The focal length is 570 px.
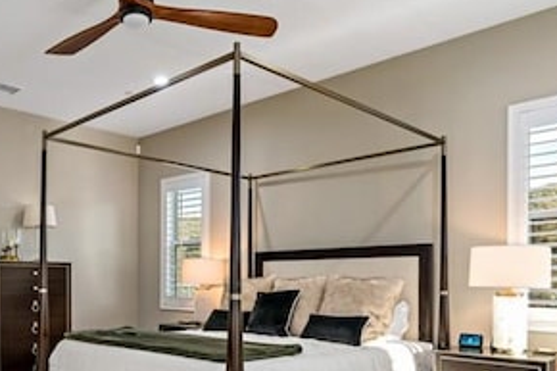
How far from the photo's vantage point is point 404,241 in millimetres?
4846

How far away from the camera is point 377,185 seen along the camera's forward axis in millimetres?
5091

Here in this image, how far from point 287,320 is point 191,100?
259 centimetres

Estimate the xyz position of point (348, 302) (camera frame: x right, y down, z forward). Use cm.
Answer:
(53, 93, 446)

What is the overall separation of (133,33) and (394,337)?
9.87 ft

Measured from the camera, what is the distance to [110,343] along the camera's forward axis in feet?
11.6

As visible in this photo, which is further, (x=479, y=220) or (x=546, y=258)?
(x=479, y=220)

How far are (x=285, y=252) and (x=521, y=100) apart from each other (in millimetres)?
2269

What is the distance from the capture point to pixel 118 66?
4881mm

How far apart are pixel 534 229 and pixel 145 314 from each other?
447cm

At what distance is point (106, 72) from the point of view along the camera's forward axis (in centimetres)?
500

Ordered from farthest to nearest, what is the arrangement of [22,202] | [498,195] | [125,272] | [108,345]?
[125,272] → [22,202] → [498,195] → [108,345]

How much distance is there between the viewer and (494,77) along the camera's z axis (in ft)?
15.0

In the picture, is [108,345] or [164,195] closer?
[108,345]

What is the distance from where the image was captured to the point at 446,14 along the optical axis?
4.37 m

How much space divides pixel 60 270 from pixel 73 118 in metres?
1.76

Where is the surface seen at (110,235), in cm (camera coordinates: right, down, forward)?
(-208, 62, 674)

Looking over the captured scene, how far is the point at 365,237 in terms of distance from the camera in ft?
16.6

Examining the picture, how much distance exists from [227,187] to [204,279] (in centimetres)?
113

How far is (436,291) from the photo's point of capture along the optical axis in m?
4.54

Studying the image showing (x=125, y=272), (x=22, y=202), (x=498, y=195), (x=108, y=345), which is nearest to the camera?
(x=108, y=345)

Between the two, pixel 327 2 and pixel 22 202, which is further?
pixel 22 202

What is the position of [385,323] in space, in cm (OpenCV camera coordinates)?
(78, 105, 431)
